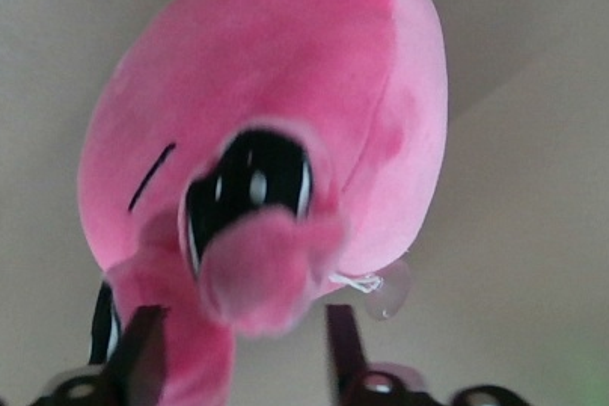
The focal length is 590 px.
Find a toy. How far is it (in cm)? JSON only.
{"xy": [279, 166], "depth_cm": 15.4}
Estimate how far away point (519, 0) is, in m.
0.303
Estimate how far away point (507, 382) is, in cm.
45.9
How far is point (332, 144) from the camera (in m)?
0.180
